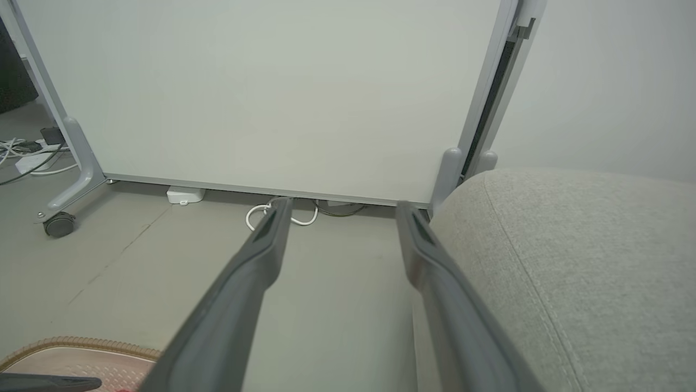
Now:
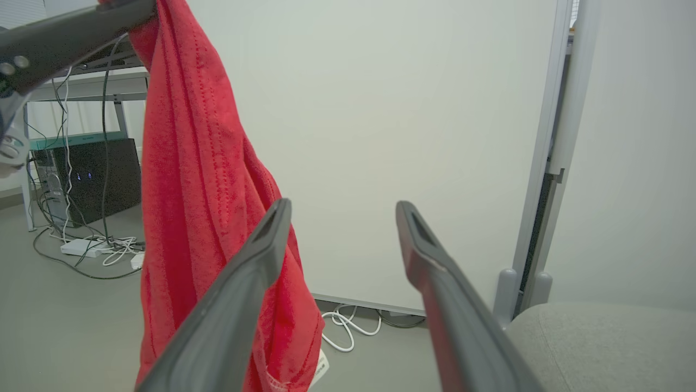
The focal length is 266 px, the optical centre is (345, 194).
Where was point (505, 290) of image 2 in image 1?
[447, 171]
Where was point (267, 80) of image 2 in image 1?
out of view
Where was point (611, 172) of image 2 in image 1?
[587, 25]
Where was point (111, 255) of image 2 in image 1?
out of view
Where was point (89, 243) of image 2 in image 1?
out of view
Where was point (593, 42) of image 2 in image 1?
out of view
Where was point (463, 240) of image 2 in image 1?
[408, 115]
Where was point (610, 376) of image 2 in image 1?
[571, 237]
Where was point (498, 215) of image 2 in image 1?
[451, 81]
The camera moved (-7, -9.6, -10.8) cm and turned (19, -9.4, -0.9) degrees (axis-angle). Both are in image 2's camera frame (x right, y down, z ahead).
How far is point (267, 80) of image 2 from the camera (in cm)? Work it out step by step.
In image 1: out of view, so can't triangulate
Estimated depth ≈ 68.0 cm
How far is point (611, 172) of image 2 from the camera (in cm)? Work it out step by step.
In image 1: (587, 25)
Lens distortion: too large to triangulate
Estimated depth ≈ 54.8 cm
